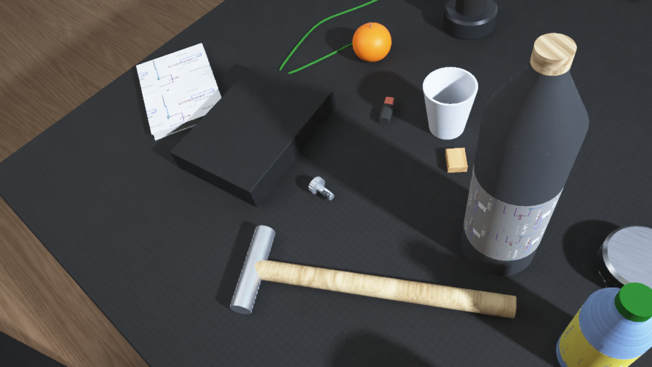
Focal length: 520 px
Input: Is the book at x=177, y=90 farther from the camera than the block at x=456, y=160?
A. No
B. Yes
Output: B
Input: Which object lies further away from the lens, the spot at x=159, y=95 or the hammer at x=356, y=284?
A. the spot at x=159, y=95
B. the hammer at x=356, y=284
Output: A
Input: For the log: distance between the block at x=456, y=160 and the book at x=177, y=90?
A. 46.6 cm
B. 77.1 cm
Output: A
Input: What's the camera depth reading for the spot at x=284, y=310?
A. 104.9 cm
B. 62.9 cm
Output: B
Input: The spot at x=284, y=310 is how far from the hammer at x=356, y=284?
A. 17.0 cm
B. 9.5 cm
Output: B
